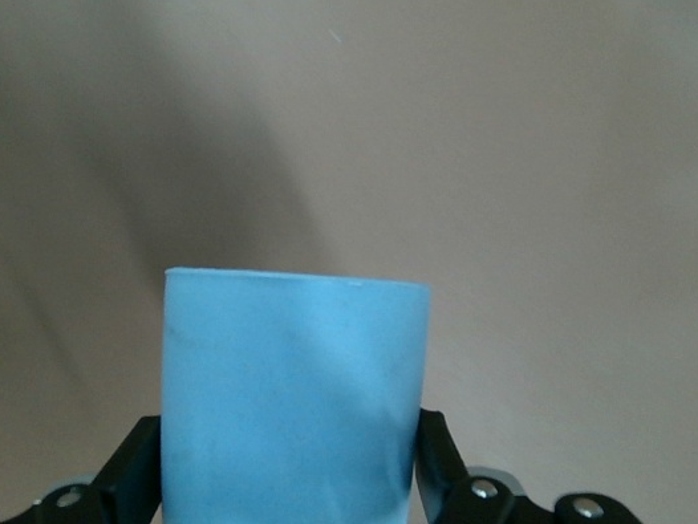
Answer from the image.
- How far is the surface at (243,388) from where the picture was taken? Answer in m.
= 0.120
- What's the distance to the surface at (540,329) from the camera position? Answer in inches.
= 13.0
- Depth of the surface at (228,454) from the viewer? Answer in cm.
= 12.3
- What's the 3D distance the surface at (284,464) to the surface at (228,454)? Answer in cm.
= 1.4
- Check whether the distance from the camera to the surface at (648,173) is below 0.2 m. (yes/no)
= no
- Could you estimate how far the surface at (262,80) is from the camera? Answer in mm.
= 321
